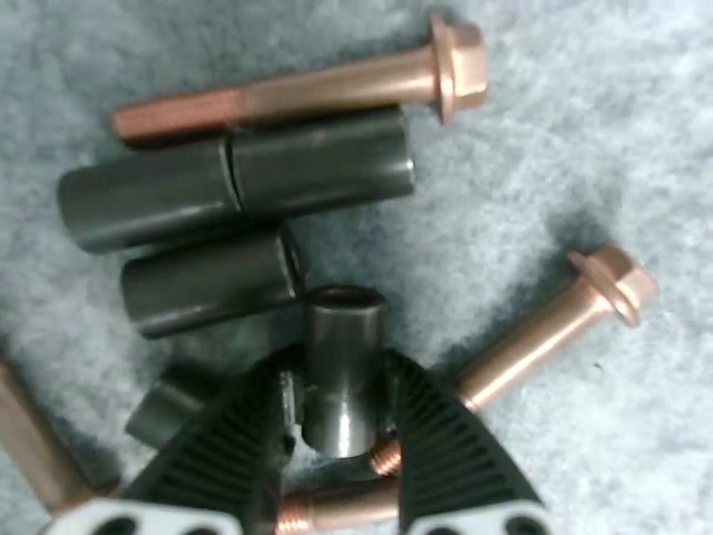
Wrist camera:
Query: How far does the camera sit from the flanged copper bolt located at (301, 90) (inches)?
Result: ~3.7in
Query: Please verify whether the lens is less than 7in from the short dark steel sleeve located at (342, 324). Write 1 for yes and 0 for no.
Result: 1
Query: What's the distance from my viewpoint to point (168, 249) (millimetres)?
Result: ~108mm
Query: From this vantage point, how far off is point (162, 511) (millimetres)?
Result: ~71mm
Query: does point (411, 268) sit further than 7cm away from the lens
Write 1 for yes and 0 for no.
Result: 1
